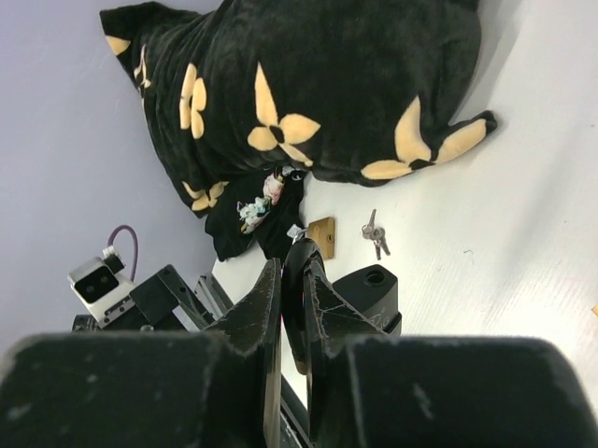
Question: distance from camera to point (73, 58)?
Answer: 0.686 meters.

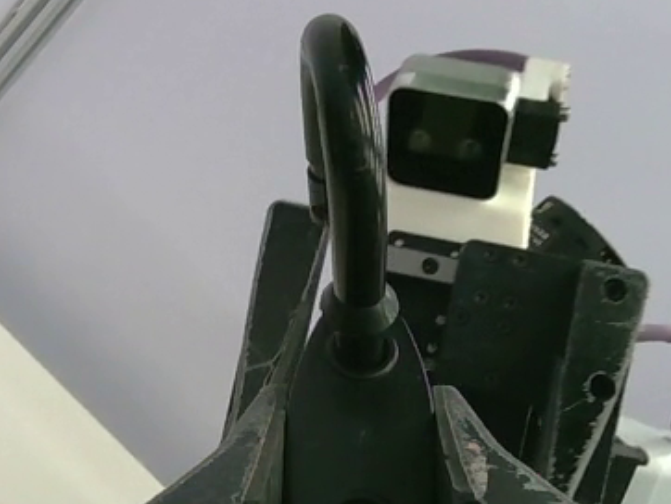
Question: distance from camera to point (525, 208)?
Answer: 0.253 meters.

